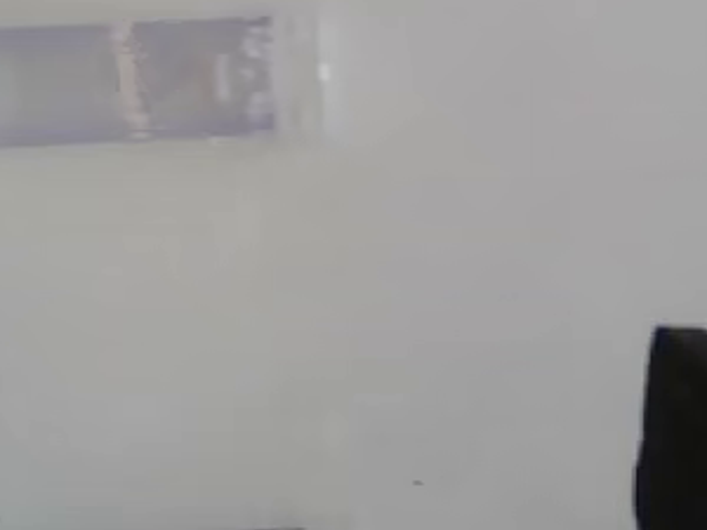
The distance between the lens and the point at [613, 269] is 0.34m.
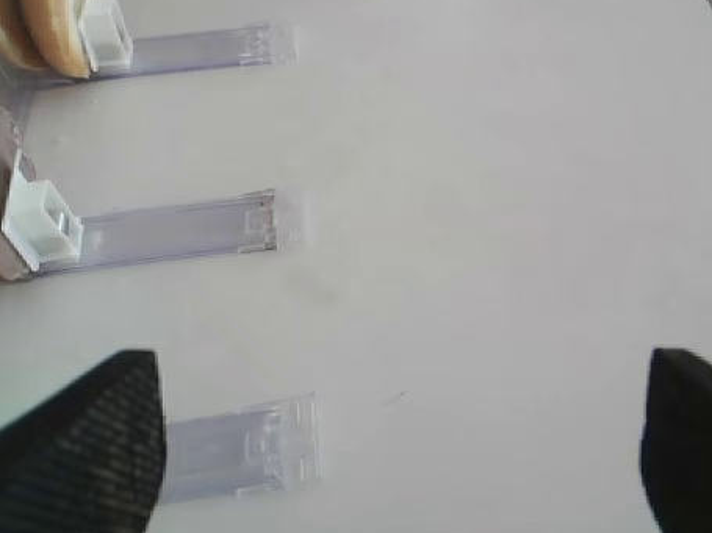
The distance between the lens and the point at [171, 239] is 0.41m.
